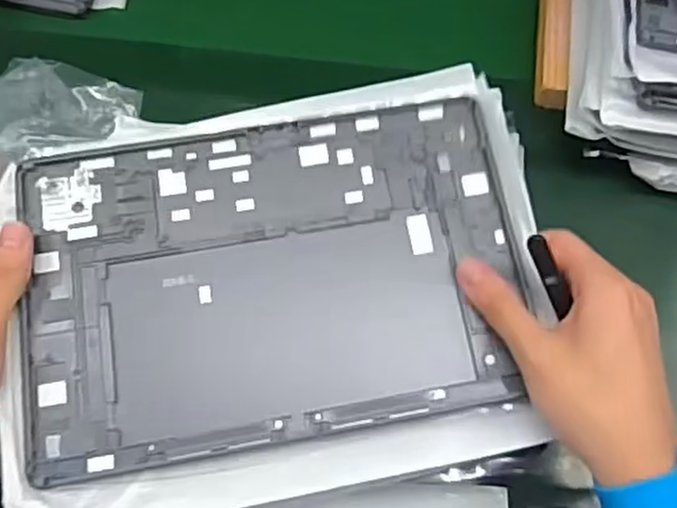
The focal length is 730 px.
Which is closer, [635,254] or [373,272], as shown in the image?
[373,272]

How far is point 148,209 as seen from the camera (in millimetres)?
394

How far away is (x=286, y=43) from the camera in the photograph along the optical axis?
60.3cm

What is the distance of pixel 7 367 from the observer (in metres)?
0.364

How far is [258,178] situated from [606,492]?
231 millimetres

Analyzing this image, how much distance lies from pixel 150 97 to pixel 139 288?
197 mm

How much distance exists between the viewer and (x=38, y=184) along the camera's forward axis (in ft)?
1.299

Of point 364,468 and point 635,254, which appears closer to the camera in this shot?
point 364,468

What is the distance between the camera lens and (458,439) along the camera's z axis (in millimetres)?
370

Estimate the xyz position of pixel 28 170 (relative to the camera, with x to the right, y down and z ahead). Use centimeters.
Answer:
(-16.6, -4.5, 39.4)

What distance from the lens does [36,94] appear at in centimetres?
50.0

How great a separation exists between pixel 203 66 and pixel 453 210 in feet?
0.762

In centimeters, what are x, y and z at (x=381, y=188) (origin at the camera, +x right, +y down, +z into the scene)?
(2.4, -3.7, 40.1)

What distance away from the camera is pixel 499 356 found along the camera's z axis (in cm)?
37.6

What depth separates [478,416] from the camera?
371mm

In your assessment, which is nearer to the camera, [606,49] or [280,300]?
[280,300]

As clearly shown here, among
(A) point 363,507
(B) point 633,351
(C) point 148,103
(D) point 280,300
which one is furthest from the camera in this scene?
(C) point 148,103

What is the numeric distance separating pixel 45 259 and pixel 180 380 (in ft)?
0.315

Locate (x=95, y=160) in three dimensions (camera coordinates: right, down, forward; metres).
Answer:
(-0.133, -0.052, 0.400)

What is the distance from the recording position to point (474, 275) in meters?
0.379

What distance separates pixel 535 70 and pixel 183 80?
26.3 cm

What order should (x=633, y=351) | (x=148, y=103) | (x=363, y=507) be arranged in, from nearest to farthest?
1. (x=633, y=351)
2. (x=363, y=507)
3. (x=148, y=103)

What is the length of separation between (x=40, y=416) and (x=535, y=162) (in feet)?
1.208
